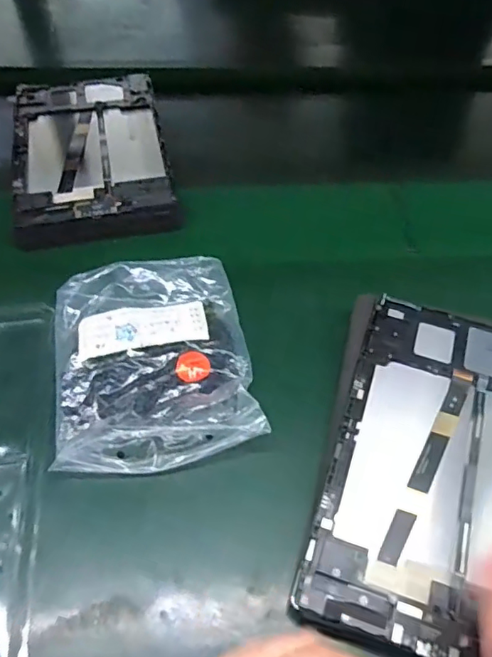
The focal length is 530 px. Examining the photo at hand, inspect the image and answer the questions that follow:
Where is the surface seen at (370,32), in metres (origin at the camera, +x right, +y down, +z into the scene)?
(0.239, -0.568, 1.019)

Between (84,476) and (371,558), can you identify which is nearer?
(371,558)

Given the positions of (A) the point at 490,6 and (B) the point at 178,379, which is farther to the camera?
(A) the point at 490,6

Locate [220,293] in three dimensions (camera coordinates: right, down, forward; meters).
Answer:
(-0.021, -0.029, 0.444)

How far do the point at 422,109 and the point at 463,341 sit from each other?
0.82 metres

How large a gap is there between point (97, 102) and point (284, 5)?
59.7 cm

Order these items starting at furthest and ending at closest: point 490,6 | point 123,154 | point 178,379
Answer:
1. point 490,6
2. point 123,154
3. point 178,379

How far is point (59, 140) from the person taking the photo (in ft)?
1.90

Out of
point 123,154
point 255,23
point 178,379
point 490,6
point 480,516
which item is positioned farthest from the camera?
point 255,23

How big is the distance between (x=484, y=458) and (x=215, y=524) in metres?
0.18

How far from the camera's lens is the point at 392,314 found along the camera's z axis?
1.367 ft

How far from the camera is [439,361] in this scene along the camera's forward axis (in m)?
0.39

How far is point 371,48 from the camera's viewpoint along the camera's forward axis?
40.77 inches

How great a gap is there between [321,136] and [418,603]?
104.9 centimetres

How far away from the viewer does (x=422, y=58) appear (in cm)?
100.6

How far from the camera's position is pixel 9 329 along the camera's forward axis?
442 mm

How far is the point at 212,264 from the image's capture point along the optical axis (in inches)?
18.15

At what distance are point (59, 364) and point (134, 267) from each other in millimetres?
98

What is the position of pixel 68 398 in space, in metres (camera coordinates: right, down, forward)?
(-0.129, 0.051, 0.393)

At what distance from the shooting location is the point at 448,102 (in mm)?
1041

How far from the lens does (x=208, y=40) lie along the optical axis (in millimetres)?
1078

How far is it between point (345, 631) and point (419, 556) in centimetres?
6.1
